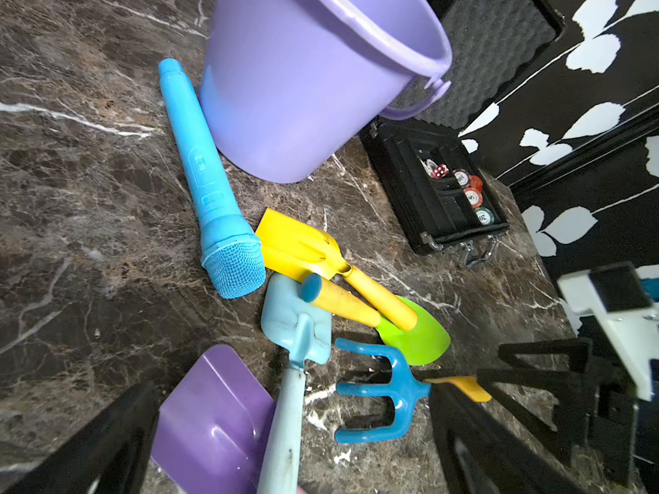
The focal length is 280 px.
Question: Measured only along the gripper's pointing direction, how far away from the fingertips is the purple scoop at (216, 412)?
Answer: 5.7 cm

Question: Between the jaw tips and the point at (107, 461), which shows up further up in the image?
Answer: The jaw tips

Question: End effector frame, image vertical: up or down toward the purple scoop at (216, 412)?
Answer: Down

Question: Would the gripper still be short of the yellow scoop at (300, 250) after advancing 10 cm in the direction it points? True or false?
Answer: True

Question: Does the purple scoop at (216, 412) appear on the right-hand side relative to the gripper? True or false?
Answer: False

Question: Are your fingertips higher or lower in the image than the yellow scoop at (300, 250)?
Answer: Lower

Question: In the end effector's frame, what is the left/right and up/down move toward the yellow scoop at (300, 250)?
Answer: Right: 0.8 cm / down: 4.6 cm

